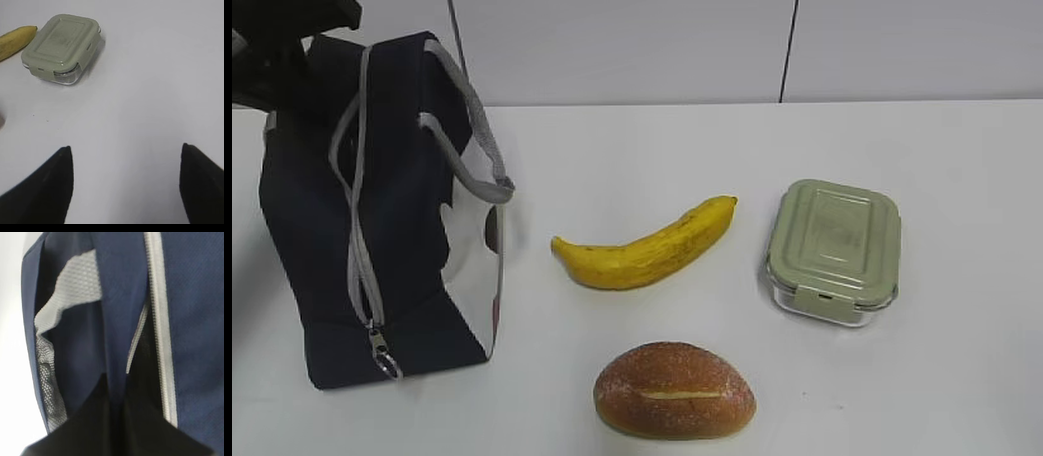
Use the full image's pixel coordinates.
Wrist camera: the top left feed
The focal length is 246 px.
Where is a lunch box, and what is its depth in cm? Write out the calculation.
Position in the image: (62, 48)
Opposite edges: (40, 30), (87, 65)
Apparent size = sqrt((87 - 40)^2 + (65 - 30)^2) = 59 px
Real size ≈ 11.0 cm
Distance from the camera = focal length * real size / apparent size = 246 * 11.0 / 59 = 45.9 cm
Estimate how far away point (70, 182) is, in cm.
11.4
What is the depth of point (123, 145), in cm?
37.4
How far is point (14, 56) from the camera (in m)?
0.496
